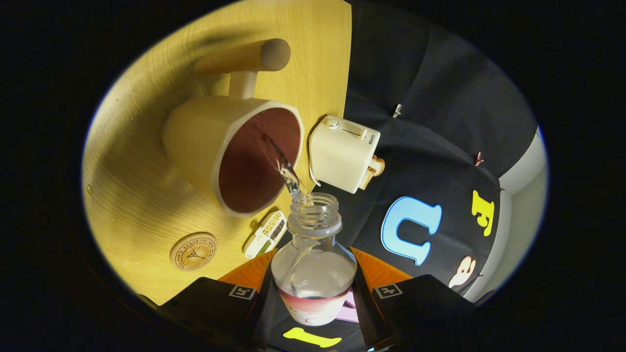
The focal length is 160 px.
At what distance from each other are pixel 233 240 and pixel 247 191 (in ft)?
0.721

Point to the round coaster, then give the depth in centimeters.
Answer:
[193, 251], 15.4 centimeters

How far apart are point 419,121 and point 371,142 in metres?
0.751

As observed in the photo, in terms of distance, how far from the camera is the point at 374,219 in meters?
0.605

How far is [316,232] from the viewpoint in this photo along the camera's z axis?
0.297 feet

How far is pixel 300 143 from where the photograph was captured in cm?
11.3

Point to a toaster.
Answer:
[342, 152]

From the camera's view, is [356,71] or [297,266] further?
[356,71]

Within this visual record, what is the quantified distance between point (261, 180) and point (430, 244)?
764mm

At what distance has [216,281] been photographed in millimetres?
64

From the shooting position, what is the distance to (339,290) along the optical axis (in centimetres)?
8.4

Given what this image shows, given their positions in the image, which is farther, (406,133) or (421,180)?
(406,133)

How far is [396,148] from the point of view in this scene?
0.803m

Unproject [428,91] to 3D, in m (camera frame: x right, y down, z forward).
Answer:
(0.625, -0.584, 0.585)

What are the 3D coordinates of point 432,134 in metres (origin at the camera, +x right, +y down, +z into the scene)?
(0.742, -0.354, 0.784)

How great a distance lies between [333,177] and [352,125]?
0.178 metres

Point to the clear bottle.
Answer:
(313, 266)

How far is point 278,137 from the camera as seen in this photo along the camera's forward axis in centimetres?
11.5

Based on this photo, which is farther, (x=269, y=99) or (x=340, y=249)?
(x=269, y=99)

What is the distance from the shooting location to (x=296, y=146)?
0.381 feet

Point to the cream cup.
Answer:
(234, 151)
